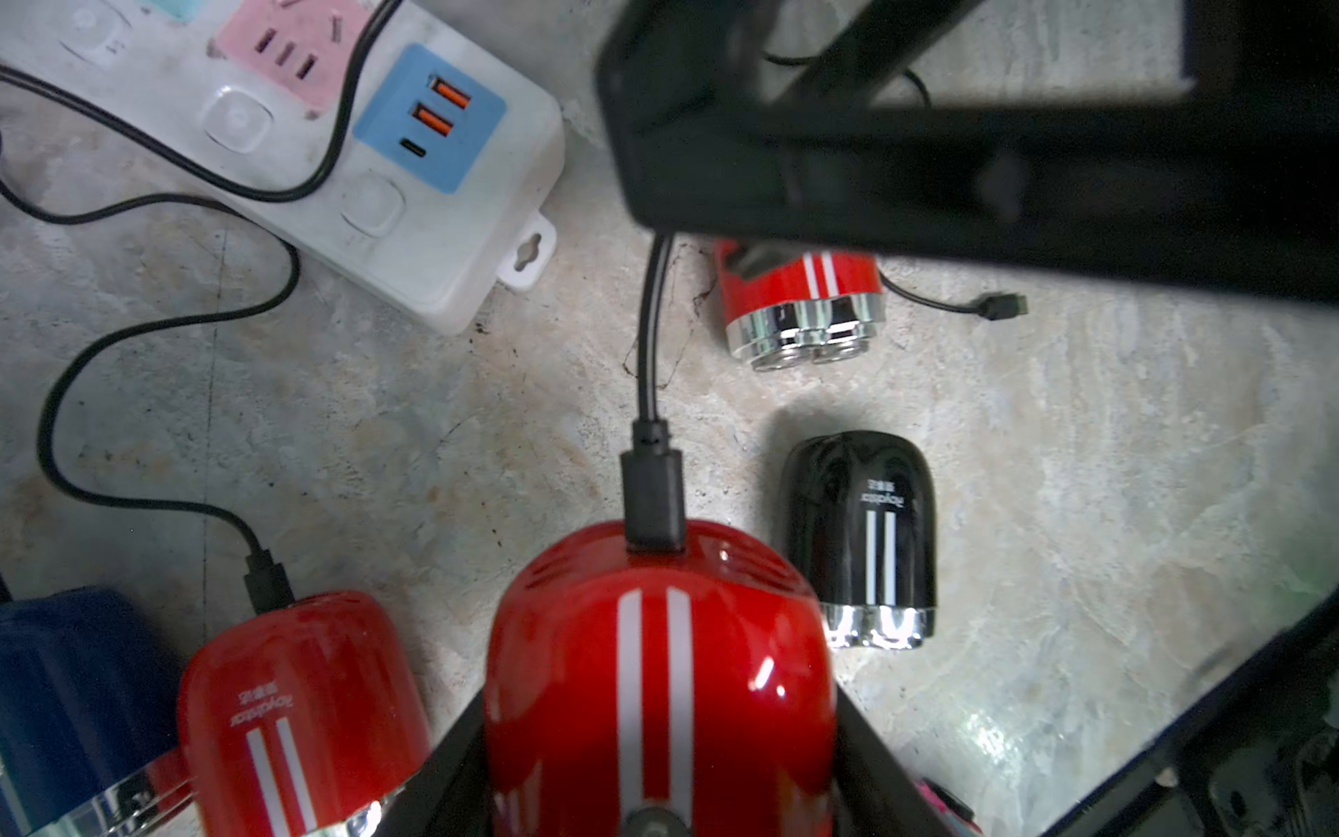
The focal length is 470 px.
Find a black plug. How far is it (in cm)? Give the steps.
Location: (653, 463)
Edges: (623, 487), (683, 484)
Apparent size = √((683 − 623)² + (487 − 484)²) = 60 px
Actual size ≈ 1.0 cm
Depth = focal length × actual size / apparent size = 470 × 1.0 / 60 = 7.8 cm
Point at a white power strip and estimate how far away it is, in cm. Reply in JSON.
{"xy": [425, 219], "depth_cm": 14.1}
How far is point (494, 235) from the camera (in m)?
0.146
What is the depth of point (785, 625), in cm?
6.6
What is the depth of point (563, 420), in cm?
17.2
